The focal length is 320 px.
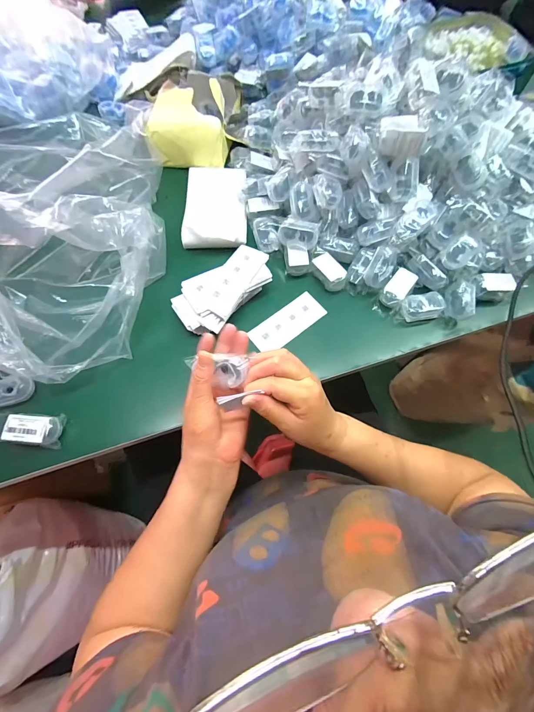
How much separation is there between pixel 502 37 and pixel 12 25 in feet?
3.91

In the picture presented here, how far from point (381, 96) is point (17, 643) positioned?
1146 mm

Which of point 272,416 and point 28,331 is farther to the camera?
point 28,331

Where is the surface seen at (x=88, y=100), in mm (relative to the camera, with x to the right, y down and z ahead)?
(-409, -585, 721)

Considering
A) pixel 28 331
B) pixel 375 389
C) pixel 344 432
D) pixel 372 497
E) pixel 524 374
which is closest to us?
pixel 372 497

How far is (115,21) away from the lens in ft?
2.82

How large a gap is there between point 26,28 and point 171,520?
41.82 inches

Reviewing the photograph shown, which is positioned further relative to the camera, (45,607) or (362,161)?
(45,607)

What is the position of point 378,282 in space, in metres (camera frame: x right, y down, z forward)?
(0.178, -0.117, 0.504)

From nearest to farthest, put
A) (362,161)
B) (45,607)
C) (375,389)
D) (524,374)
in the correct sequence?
(362,161), (45,607), (524,374), (375,389)

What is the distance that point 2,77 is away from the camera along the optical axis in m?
0.66

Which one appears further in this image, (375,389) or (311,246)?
(375,389)

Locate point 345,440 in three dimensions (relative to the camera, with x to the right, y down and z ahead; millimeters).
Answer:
(96, 103, 383)

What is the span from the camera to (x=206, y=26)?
762 mm

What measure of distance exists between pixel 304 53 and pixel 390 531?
3.060 feet

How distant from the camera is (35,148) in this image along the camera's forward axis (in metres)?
0.62

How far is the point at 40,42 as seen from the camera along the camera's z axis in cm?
71.4

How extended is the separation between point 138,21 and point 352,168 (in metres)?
0.88

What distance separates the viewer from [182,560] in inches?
13.23

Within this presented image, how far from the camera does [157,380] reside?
77.3 cm

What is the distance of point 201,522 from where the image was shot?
354 millimetres

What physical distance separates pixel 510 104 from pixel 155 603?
90.5 centimetres

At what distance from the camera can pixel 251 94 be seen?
761 mm
